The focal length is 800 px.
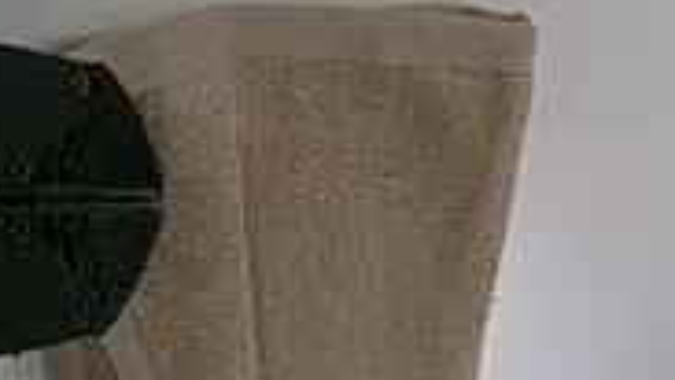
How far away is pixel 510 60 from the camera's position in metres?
0.247

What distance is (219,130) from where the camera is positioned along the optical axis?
0.229 metres

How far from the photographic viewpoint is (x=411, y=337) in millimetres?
290

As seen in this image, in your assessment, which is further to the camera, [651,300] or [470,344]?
[651,300]

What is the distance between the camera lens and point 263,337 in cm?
26.4

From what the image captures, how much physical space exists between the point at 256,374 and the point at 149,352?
0.038 meters

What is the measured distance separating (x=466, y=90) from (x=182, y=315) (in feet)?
0.362

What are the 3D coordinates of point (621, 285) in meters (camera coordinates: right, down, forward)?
(0.133, 0.045, 0.360)

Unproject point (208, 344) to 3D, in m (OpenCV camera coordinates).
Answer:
(-0.038, 0.047, 0.248)

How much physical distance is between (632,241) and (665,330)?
7.3 cm

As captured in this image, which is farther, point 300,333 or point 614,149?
point 614,149

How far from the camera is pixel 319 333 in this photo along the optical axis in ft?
0.899

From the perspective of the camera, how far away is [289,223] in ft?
0.827

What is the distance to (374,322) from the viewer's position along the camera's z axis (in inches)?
11.09

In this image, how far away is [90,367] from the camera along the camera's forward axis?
0.787 ft

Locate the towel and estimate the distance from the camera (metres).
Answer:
[363,241], 0.266 metres

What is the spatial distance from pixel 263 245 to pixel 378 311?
5.4cm

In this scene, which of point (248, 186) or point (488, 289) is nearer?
point (248, 186)
